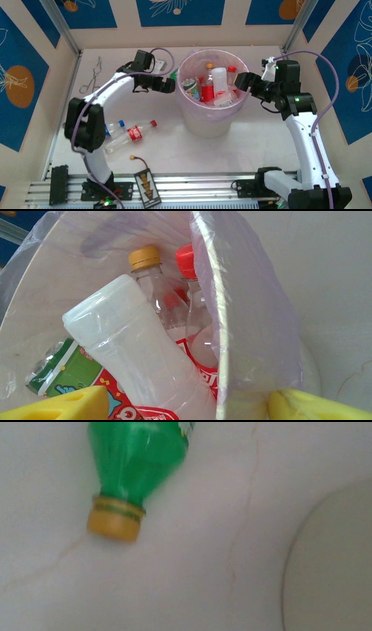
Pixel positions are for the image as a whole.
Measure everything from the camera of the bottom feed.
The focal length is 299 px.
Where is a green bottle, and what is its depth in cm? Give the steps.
Location: (144, 432)
Edge pixels: (87, 430), (185, 455)
Apparent size = √((185 − 87)² + (455 − 430)²) = 101 px
True size ≈ 5.9 cm
Distance from the camera = focal length × true size / apparent size = 299 × 5.9 / 101 = 17.5 cm
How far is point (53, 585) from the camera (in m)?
0.187
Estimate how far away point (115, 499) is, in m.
0.163
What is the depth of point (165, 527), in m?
0.211
